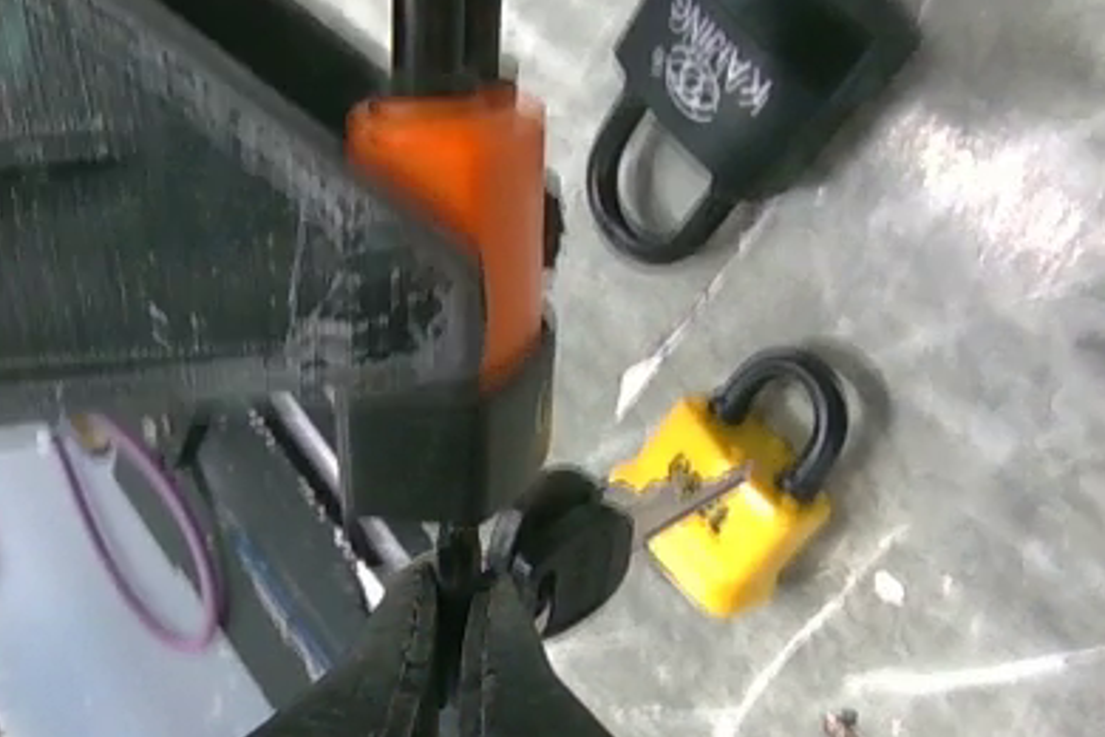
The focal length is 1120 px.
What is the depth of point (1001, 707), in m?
0.262
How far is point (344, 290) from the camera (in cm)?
10.3
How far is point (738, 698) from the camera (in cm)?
31.9
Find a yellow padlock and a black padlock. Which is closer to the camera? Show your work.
Yellow padlock: at (726, 557), depth ≈ 27.1 cm
Black padlock: at (766, 32), depth ≈ 22.8 cm
Comparison: 22.8 < 27.1
Answer: black padlock
